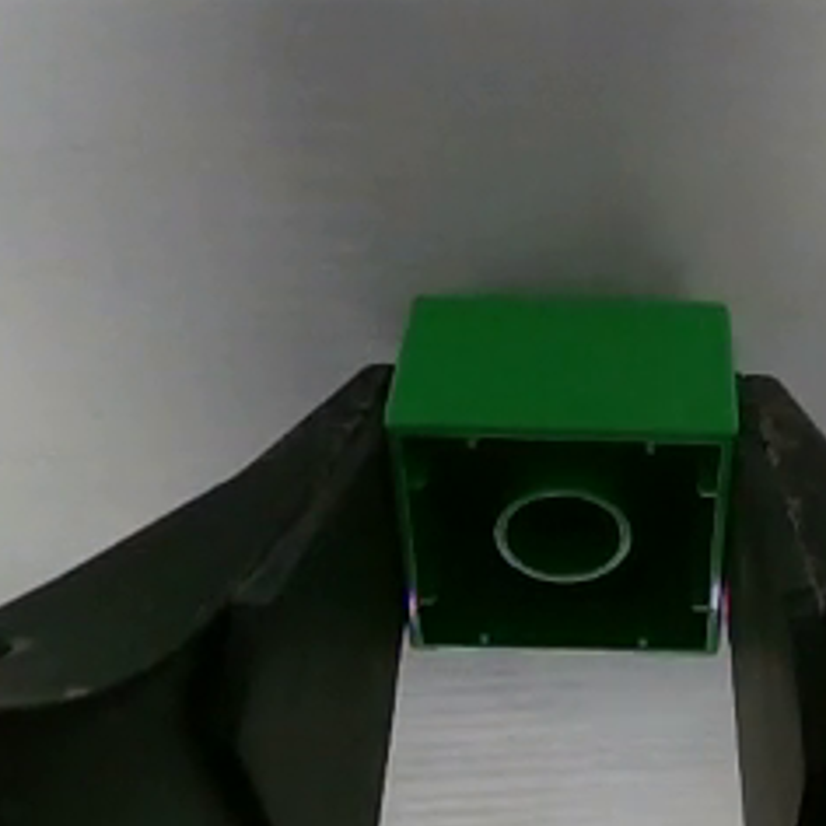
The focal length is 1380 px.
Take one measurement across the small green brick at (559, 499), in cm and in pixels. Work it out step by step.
Actual size ≈ 3.7 cm
Edges: (556, 644), (564, 297)
Apparent size = √((564 − 556)² + (644 − 297)²) = 347 px
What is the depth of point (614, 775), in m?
0.20
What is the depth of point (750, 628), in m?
0.12
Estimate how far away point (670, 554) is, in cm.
14.0
